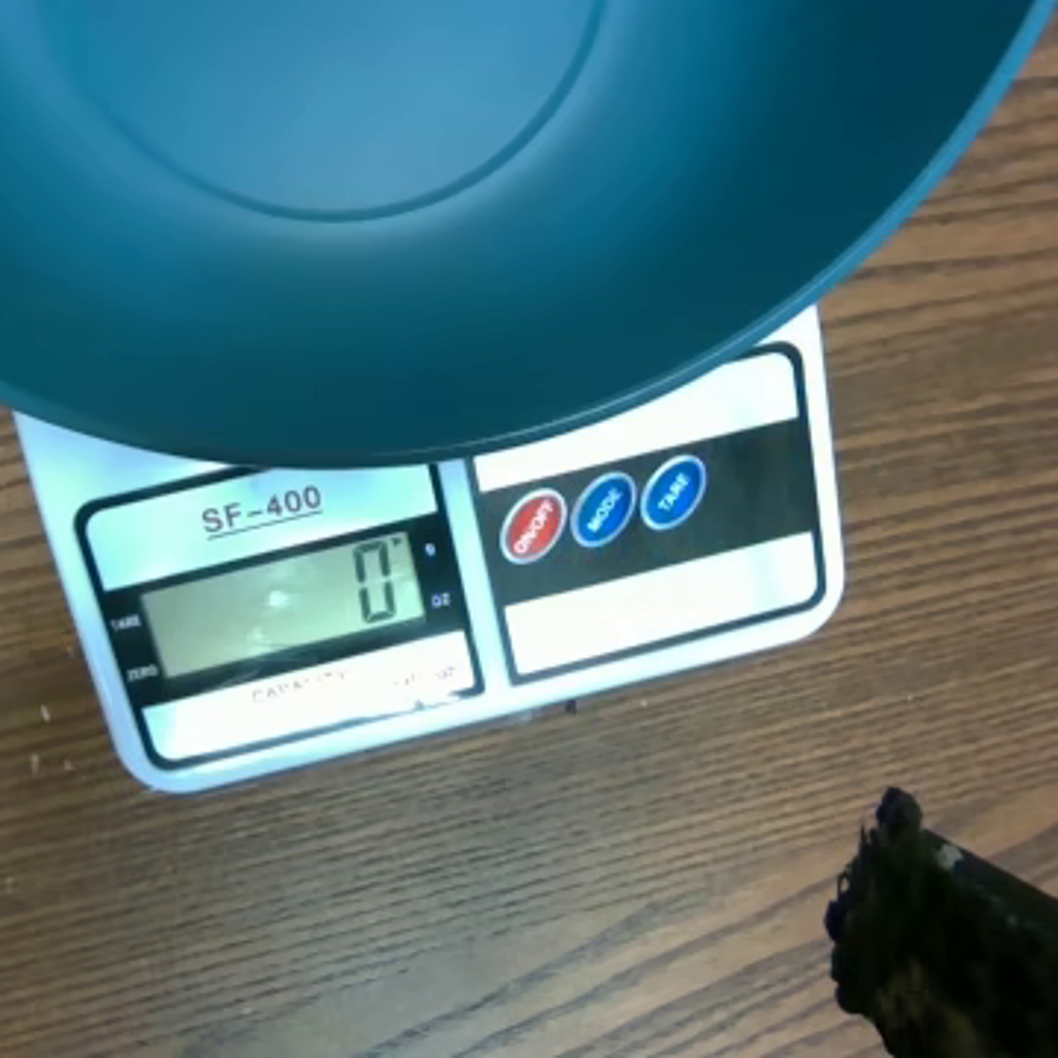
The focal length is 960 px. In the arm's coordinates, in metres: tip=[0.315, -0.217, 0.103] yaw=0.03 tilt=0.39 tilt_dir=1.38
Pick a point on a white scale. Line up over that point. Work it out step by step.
White scale: pixel (330, 612)
Where the gripper would land: (366, 666)
Error right in the image ≈ -0.008 m
Error up in the image ≈ 0.011 m
Image right, in the arm's axes = (cos(yaw), sin(yaw)) = (cos(0.03), sin(0.03)) = (1.000, 0.030)
Image up, in the arm's axes = (-sin(yaw), cos(yaw)) = (-0.030, 1.000)
Move = error right × image right + error up × image up = -0.008 × (1.000, 0.030) + 0.011 × (-0.030, 1.000) = (-0.008, 0.011) m
Target = tip + move = (0.315, -0.217) + (-0.008, 0.011) = (0.307, -0.206) m
Length of the move = √((-0.008)² + 0.011²) = 0.014 m
Lined up before moving (within 0.02 m)? 0.014 < 0.02, so yes
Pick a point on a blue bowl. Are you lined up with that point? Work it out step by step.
Blue bowl: pixel (315, 233)
Where the gripper would land: (366, 666)
Error right in the image ≈ -0.011 m
Error up in the image ≈ 0.081 m
Image right, in the arm's axes = (cos(yaw), sin(yaw)) = (cos(0.03), sin(0.03)) = (1.000, 0.030)
Image up, in the arm's axes = (-sin(yaw), cos(yaw)) = (-0.030, 1.000)
Move = error right × image right + error up × image up = -0.011 × (1.000, 0.030) + 0.081 × (-0.030, 1.000) = (-0.013, 0.081) m
Target = tip + move = (0.315, -0.217) + (-0.013, 0.081) = (0.302, -0.136) m
Length of the move = √((-0.013)² + 0.081²) = 0.082 m
Lined up (within 0.02 m)? 0.082 ≥ 0.02, so no
